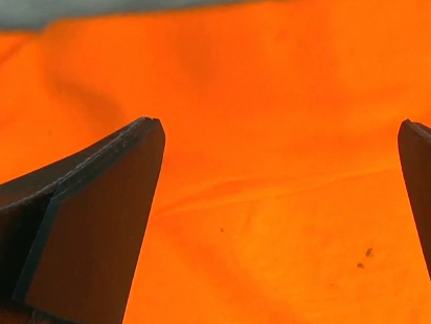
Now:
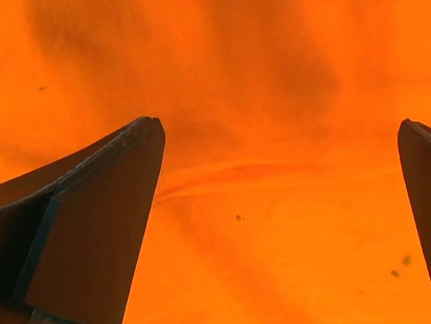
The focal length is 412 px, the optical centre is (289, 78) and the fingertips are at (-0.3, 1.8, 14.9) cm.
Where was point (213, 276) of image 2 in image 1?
[205, 285]
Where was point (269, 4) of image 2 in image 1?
[232, 49]
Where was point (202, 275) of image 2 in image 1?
[195, 285]
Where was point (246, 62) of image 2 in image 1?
[218, 98]
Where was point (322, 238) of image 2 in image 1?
[295, 240]
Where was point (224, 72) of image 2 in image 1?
[201, 108]
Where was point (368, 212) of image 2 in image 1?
[331, 213]
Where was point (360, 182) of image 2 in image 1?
[321, 188]
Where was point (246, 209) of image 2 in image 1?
[228, 221]
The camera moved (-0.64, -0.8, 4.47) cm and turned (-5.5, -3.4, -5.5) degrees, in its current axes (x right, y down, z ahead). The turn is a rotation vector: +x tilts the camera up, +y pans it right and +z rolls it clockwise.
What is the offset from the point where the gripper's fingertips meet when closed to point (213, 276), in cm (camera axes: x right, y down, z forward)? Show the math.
Match in image 1: (205, 285)
Lens distortion: small
Corrected for the turn = (205, 285) rotated by (5.5, 3.4, 5.5) degrees = (217, 228)
Shift in y = 228 - 276 = -48 px
Pixels from centre = 228 - 78 = 150 px
Depth = (focal length · move down - pixels from centre · move ahead) / shift = (412 · (-0.8) - 150 · 4.47) / (-48) = (-329.6 - 670.5) / (-48) = -1000.1 / (-48) = 20.8 cm
Right of the camera = (x - centre x) · depth / focal length = (213 - 289) · 20.8 / 412 = -3.8 cm
Down from the camera = (y - centre y) · depth / focal length = (276 - 78) · 20.8 / 412 = 10.0 cm
Offset = (right, down, depth) - fingertips = (-3.8, 10.0, 20.8) - (-0.3, 1.8, 14.9) = (-3.5, 8.2, 5.9) cm
Between the fingers? no
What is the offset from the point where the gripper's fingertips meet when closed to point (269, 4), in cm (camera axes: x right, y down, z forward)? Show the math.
Match in image 1: (232, 49)
Lens distortion: small
Corrected for the turn = (232, 49) rotated by (5.5, 3.4, 5.5) degrees = (261, 5)
Shift in x = 261 - 269 = -8 px, too small to triangulate
Depth by eye ≈ 18.0 cm
Right of the camera = (x - centre x) · depth / focal length = (269 - 289) · 18.0 / 412 = -0.9 cm
Down from the camera = (y - centre y) · depth / focal length = (4 - 78) · 18.0 / 412 = -3.2 cm
Offset = (right, down, depth) - fingertips = (-0.9, -3.2, 18.0) - (-0.3, 1.8, 14.9) = (-0.6, -5.0, 3.1) cm
Between the fingers? no
